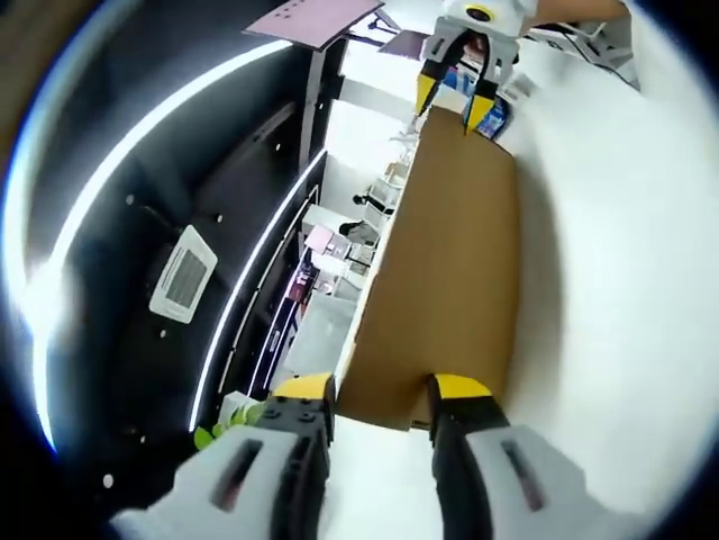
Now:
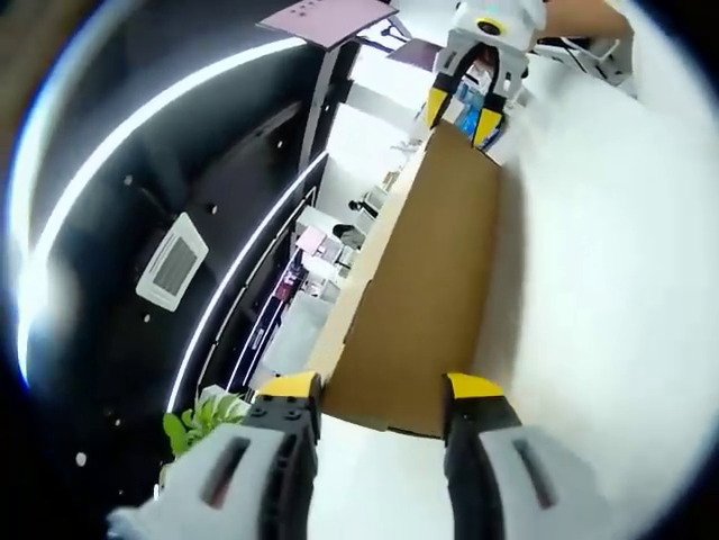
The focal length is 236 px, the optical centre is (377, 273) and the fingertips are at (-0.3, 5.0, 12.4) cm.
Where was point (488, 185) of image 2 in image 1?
[502, 174]
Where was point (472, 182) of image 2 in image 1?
[483, 171]
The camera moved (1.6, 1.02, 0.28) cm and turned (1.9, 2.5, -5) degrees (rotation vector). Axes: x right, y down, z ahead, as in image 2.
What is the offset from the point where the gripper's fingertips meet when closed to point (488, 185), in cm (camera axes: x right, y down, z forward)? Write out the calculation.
Match in image 1: (502, 174)
Lens distortion: too large to triangulate
Depth ~ 21.0 cm
Right of the camera ~ 11.3 cm
Down from the camera ~ -9.0 cm
Offset = (right, down, depth) - fingertips = (11.3, -9.0, 21.0) - (-0.3, 5.0, 12.4) = (11.6, -14.0, 8.6) cm
Would the fingertips close on that exact spot? no
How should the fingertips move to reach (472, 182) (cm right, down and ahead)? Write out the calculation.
Match in image 1: (483, 171)
Lens distortion: too large to triangulate
Depth ~ 19.9 cm
Right of the camera ~ 9.0 cm
Down from the camera ~ -8.5 cm
Offset = (right, down, depth) - fingertips = (9.0, -8.5, 19.9) - (-0.3, 5.0, 12.4) = (9.3, -13.5, 7.5) cm
Would the fingertips close on that exact spot? no
